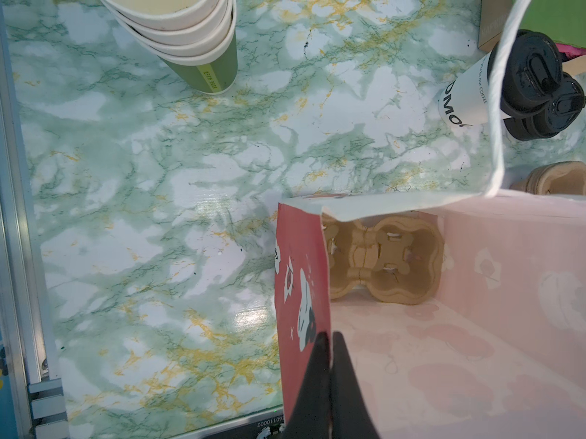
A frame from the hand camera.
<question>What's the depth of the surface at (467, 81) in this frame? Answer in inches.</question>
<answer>roughly 10.7 inches</answer>
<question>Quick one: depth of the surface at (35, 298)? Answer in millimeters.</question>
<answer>roughly 322 millimeters</answer>
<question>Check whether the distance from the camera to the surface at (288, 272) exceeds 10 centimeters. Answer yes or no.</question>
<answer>yes</answer>
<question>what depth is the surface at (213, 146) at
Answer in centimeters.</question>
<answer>roughly 32.0 centimeters</answer>
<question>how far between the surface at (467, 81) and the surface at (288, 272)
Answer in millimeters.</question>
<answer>roughly 312 millimeters</answer>
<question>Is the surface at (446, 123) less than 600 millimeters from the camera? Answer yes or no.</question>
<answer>yes</answer>
